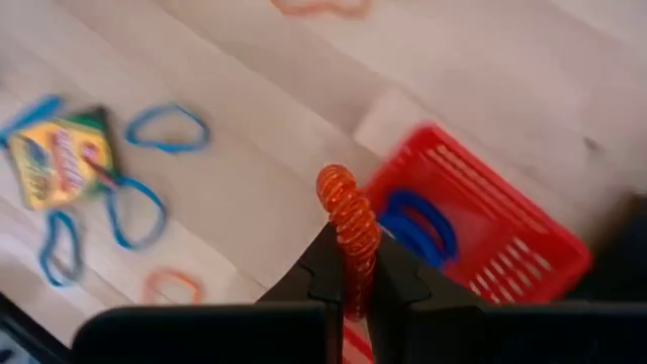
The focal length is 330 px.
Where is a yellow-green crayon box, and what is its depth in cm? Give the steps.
Position in the image: (53, 146)
Edge pixels: (52, 119), (76, 197)
Apparent size = √((76 - 52)² + (197 - 119)²) = 82 px
True size ≈ 7.0 cm
Distance = focal length × true size / apparent size = 330 × 7.0 / 82 = 28.2 cm
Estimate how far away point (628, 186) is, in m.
0.210
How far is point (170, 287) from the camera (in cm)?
28.9
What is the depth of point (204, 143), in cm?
26.6
